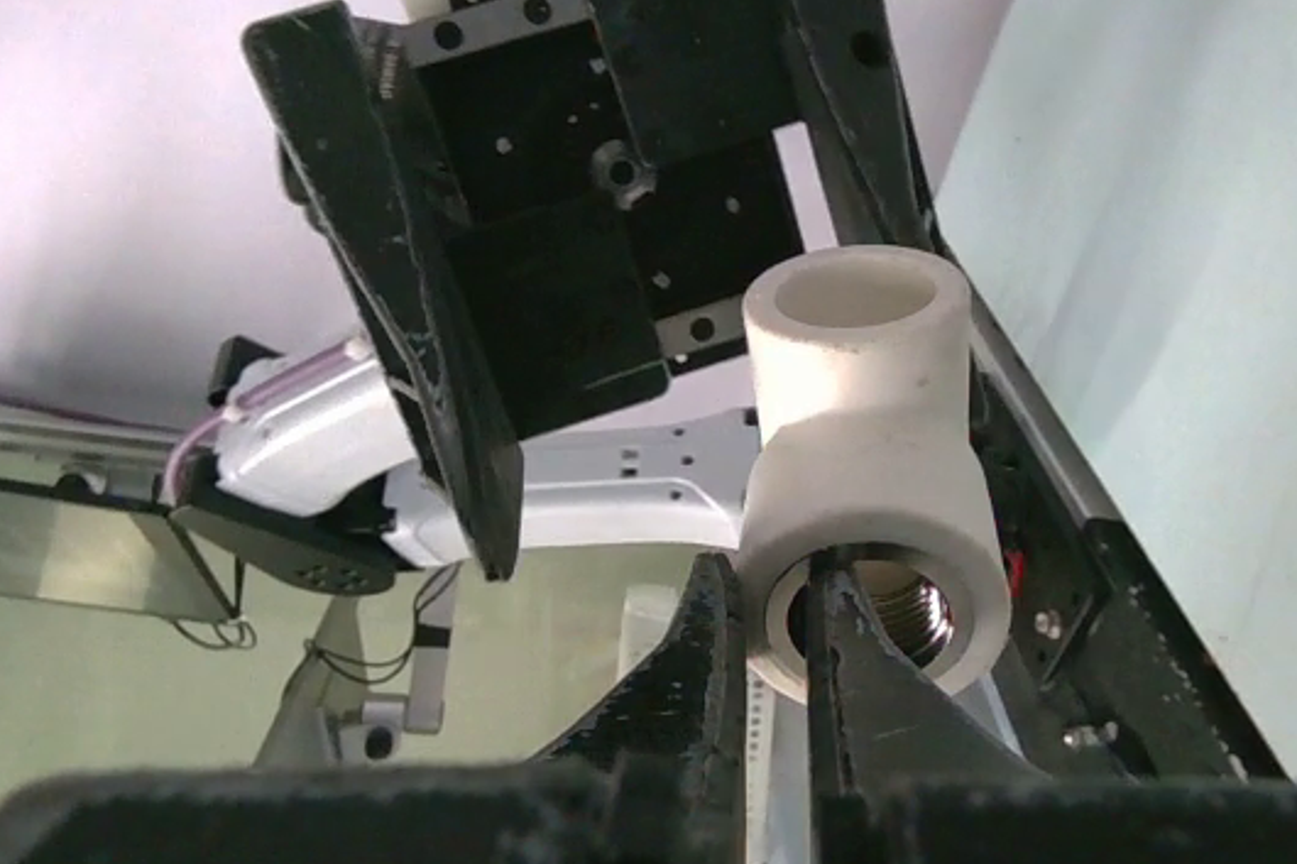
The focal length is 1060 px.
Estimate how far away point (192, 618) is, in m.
0.929
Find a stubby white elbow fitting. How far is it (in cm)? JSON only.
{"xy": [867, 478], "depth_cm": 13.7}
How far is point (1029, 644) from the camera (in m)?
0.535
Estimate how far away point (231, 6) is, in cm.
64.8
